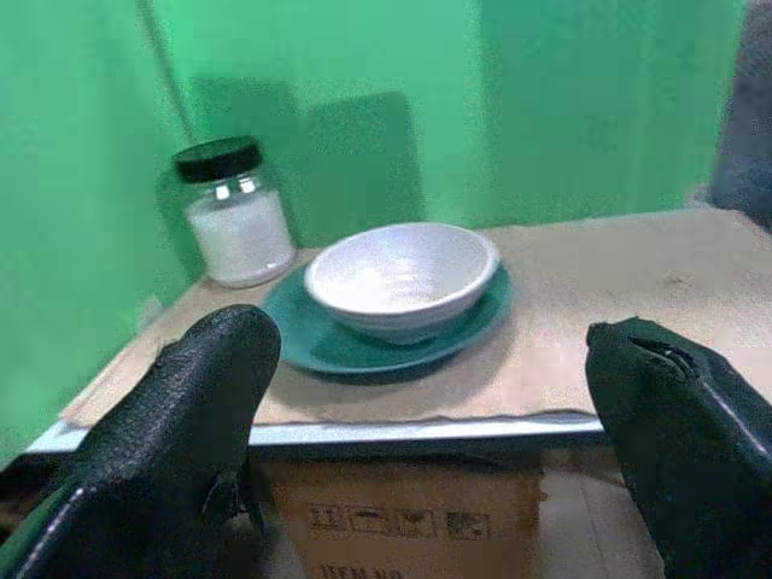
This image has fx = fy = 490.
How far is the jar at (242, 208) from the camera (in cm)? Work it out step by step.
Real size ≈ 9.8 cm
Edge pixels: (190, 225), (279, 198)
Apparent size = √((279 - 190)² + (225 - 198)²) = 93 px
Distance = focal length · real size / apparent size = 490 · 9.8 / 93 = 51.6 cm
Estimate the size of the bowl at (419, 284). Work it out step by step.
Real size ≈ 14.0 cm
Edge pixels: (305, 284), (487, 284)
Apparent size = 487 - 305 = 182 px
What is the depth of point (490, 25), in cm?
48.2
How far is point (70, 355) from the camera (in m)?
0.406
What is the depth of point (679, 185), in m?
0.539
